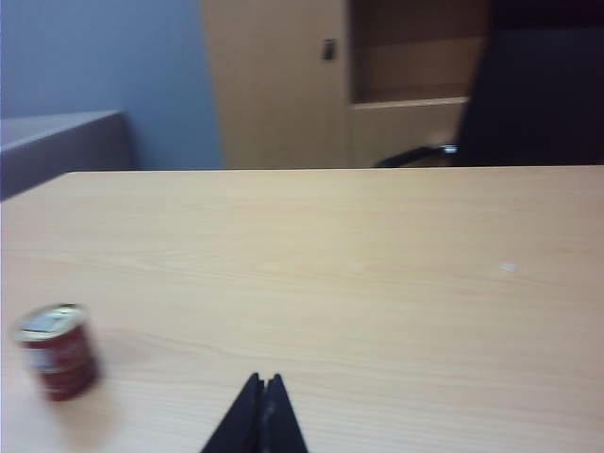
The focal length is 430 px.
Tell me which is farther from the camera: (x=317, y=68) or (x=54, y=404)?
(x=317, y=68)

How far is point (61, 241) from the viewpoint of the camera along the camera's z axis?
72.9cm

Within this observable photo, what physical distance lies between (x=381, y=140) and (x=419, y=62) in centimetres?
44.8

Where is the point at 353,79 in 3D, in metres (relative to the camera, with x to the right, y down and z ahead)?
(0.173, -0.547, 1.618)

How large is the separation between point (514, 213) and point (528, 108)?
614 mm

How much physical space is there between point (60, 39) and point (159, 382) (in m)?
2.291

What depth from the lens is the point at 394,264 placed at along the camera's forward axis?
0.561 metres

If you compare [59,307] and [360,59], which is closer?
[59,307]

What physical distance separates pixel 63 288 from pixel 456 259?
0.527 meters

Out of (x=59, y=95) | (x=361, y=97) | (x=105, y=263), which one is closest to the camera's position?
(x=105, y=263)

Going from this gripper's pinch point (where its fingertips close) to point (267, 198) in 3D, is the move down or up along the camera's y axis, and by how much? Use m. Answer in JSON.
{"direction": "up", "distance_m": 0.088}

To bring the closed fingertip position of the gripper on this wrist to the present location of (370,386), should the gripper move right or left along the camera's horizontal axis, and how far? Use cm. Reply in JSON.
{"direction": "right", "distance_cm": 6.4}

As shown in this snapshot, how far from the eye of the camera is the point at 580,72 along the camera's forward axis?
1.073m

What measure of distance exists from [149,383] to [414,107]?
1341 millimetres

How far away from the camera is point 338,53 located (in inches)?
59.05

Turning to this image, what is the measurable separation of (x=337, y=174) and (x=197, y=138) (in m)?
1.509

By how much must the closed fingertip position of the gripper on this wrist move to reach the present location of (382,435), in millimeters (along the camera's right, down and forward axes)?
(67, 125, 237)

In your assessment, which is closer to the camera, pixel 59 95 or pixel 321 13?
pixel 321 13

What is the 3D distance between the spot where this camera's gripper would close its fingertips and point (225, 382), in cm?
32.9

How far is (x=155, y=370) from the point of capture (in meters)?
0.423

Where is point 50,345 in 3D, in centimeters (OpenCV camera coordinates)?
(-22.3, 10.5, 37.5)

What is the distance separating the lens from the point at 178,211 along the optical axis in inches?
31.68

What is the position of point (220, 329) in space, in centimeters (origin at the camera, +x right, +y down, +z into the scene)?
(-9.6, 11.5, 47.2)

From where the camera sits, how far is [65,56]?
7.067 feet

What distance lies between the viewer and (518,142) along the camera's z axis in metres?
1.172

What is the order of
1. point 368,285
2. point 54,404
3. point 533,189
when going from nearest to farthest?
point 54,404 → point 368,285 → point 533,189

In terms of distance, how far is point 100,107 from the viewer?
2.239 m
